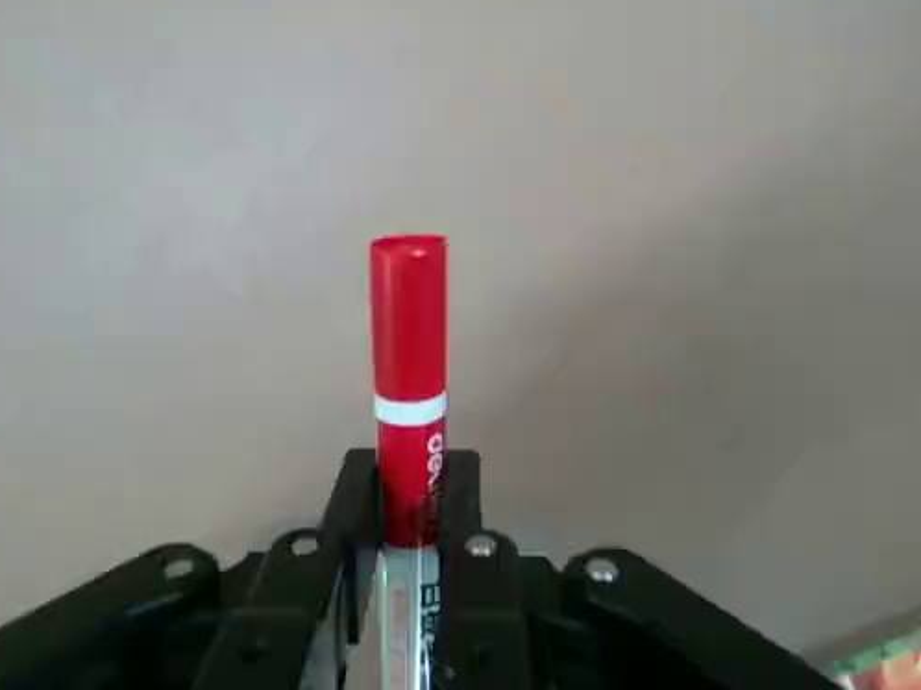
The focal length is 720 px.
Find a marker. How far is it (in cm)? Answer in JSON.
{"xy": [405, 263], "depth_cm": 13.2}
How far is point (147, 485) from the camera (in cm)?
43.2
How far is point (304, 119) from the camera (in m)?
0.416
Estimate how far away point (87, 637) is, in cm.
8.8
